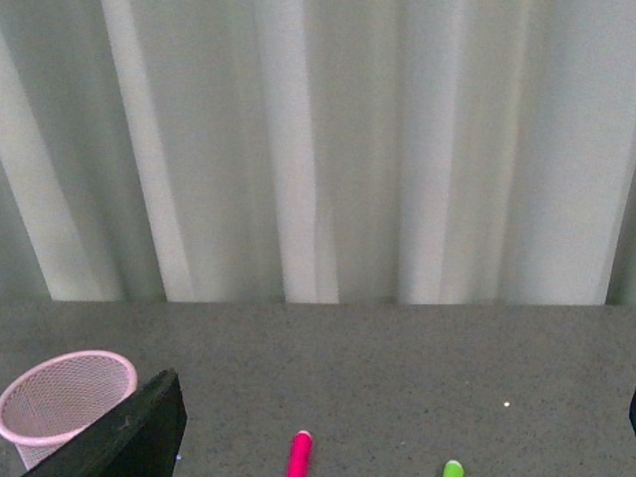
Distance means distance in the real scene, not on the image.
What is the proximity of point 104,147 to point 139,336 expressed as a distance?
0.222 m

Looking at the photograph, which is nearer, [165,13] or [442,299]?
[165,13]

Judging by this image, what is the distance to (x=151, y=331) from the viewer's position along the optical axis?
621 mm

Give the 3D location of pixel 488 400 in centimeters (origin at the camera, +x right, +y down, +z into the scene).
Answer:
(15.8, 15.1, 49.0)

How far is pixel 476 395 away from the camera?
19.54 inches

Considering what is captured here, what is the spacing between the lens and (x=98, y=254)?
66.9 cm

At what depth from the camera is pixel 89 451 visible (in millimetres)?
77

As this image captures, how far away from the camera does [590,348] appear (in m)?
0.546

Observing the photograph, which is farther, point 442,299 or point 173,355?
point 442,299

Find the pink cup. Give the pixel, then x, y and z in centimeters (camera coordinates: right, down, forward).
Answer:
(63, 399), at (-19.5, 12.4, 42.4)

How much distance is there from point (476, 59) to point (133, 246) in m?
0.463

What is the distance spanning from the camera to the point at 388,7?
549 mm

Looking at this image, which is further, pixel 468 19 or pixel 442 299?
pixel 442 299

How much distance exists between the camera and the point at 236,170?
645mm

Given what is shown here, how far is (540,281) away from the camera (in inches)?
25.19

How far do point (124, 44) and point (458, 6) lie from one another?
1.011 ft

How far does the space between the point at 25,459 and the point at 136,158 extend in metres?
0.325

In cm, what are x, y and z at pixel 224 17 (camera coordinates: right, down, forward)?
(-9.4, -22.3, 56.7)
